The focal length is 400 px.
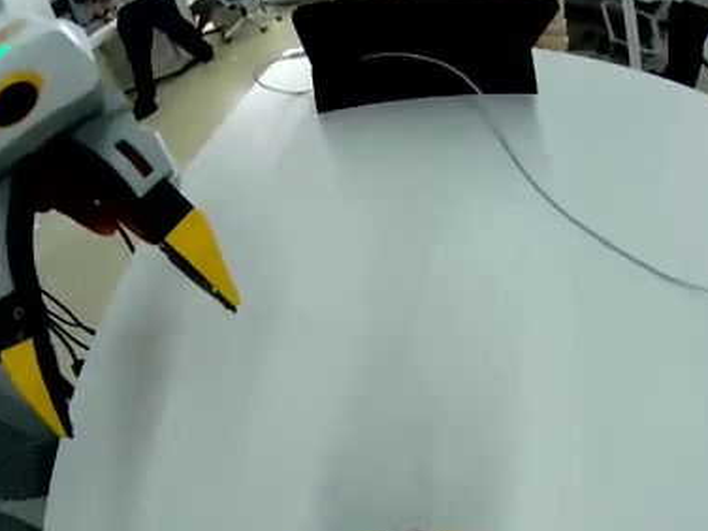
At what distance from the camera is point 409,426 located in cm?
18.6

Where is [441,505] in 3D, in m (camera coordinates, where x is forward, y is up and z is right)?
(0.158, -0.112, 0.039)

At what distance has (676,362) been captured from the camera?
0.567 feet

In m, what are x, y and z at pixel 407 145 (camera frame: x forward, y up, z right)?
(0.328, 0.104, 0.043)

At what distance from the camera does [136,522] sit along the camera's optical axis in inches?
6.91

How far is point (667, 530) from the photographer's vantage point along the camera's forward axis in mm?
119

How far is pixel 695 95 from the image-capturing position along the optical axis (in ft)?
1.20

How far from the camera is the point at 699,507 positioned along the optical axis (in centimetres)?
11.9

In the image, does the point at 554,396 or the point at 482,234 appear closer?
the point at 554,396

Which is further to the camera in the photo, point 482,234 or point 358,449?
point 482,234

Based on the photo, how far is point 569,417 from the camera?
0.17 metres

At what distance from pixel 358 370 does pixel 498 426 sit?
0.08 metres

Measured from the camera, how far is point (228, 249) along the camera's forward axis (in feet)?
0.95

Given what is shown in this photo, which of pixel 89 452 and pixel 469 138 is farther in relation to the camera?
pixel 469 138

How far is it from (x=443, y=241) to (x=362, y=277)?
2.27 inches

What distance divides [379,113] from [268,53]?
9.282ft

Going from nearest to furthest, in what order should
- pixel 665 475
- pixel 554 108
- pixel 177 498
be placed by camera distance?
pixel 665 475 → pixel 177 498 → pixel 554 108

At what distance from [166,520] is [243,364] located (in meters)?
0.11

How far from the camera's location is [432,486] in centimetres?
16.5

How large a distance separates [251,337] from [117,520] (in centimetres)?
15.0

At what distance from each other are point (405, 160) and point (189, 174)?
0.21m

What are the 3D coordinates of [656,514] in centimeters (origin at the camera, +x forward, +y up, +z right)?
(12.6, -11.9, 15.1)

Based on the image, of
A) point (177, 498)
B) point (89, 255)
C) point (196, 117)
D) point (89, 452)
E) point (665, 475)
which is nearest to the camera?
point (665, 475)
